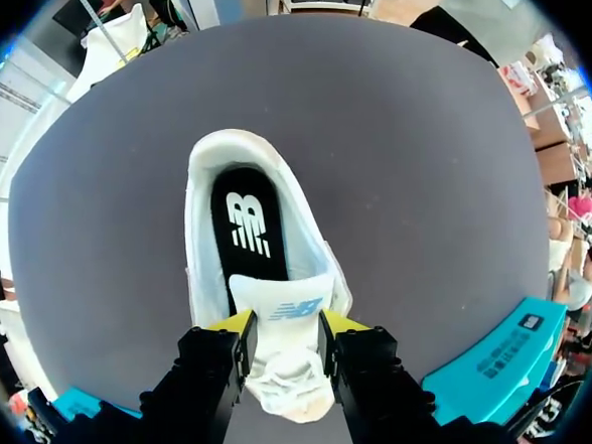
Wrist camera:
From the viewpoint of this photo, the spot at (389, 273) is 22.5 centimeters away.
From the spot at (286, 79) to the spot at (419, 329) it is 37.4 centimeters.
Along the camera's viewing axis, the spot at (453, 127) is 24.8 centimeters out.
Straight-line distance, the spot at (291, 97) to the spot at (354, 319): 27.6 centimeters.
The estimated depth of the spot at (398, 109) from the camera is 24.2 centimeters.
